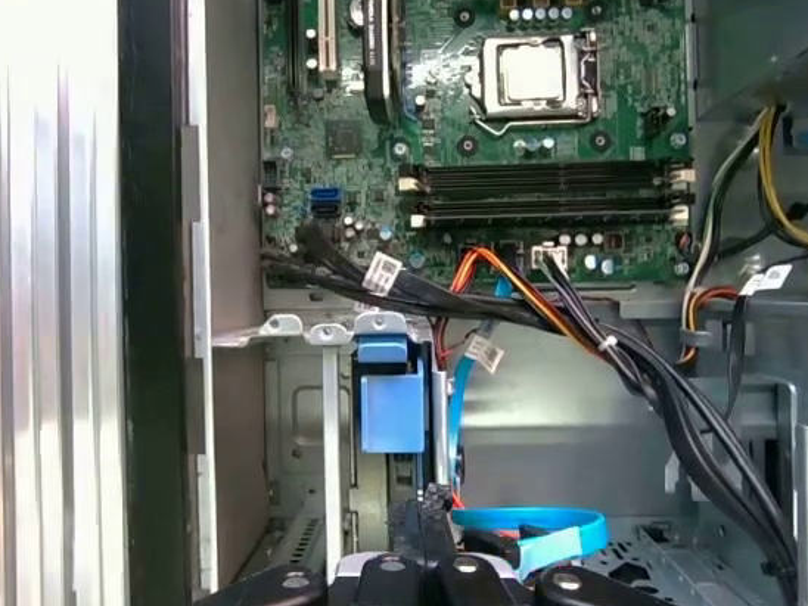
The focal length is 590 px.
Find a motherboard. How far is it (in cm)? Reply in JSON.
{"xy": [468, 90], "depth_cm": 33.5}
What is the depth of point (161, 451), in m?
0.185
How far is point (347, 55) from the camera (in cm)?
33.7
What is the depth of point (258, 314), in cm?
33.5
